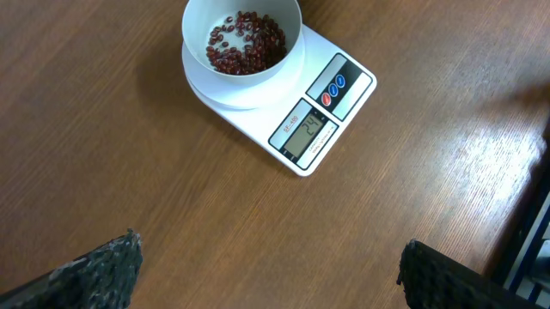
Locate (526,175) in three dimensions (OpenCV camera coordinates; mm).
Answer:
(296, 24, 326)

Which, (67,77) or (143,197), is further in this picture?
(67,77)

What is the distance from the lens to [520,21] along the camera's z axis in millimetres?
365

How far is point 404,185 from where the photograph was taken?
0.327 meters

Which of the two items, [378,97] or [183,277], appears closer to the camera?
[183,277]

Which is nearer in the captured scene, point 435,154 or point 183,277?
point 183,277

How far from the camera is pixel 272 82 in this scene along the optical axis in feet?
1.029

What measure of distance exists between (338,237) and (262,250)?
87 millimetres

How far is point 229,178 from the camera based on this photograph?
1.094 feet

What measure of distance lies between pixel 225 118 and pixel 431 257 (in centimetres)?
27.4

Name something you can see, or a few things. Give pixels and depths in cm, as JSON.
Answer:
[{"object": "scale", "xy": [320, 120], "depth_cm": 32.6}, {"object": "bowl", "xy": [242, 43], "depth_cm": 32.0}]

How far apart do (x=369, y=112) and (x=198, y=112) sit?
215mm

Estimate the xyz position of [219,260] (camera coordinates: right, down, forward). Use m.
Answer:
(-0.063, 0.119, 0.315)

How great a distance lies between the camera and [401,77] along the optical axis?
0.354m

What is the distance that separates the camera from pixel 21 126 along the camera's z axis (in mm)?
354

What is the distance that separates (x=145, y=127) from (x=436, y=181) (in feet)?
1.182

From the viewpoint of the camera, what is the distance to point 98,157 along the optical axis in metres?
0.343

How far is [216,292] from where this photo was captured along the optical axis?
30.8 cm
